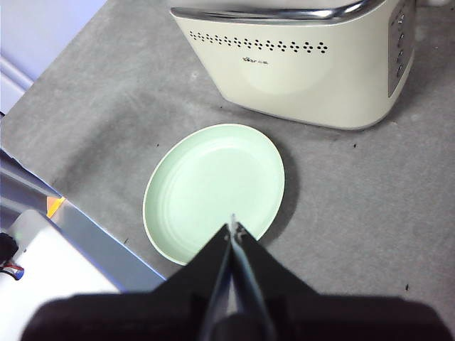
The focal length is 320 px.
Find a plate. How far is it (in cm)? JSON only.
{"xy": [223, 172], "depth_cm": 43.2}
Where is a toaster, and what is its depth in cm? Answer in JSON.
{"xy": [321, 67], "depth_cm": 30.4}
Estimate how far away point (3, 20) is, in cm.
114.9
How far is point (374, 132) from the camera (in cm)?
38.3
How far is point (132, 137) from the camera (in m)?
0.546
